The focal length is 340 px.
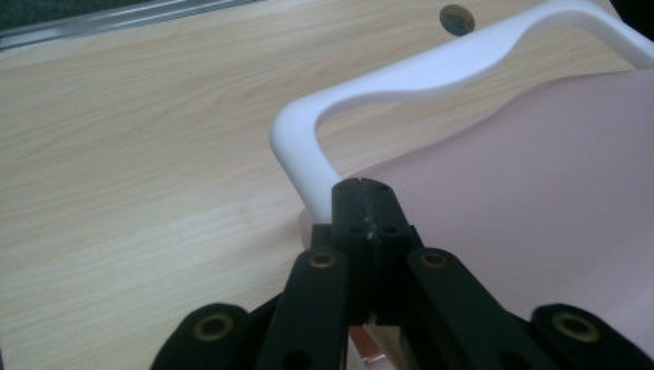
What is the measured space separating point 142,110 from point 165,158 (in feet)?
0.189

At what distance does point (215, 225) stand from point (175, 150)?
88 mm

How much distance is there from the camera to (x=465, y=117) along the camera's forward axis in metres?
0.395

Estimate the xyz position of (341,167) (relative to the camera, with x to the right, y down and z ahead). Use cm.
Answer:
(1.5, -1.9, 35.8)

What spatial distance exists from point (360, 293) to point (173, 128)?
31.9cm

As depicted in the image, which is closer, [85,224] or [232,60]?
[85,224]

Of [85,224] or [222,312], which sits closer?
[222,312]

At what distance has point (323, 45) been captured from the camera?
15.34 inches

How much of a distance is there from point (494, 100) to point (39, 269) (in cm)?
50.5

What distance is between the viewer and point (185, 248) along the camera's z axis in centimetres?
31.6

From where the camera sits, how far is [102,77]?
0.343m

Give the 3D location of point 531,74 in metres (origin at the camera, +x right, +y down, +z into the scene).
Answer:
(0.261, -0.141, 0.424)

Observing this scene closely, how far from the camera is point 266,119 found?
35.8 centimetres

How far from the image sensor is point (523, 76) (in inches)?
16.61

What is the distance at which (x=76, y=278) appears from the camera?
29.6cm

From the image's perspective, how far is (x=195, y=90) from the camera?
0.354 metres

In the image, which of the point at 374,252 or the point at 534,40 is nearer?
the point at 374,252

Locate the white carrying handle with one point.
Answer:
[431,73]
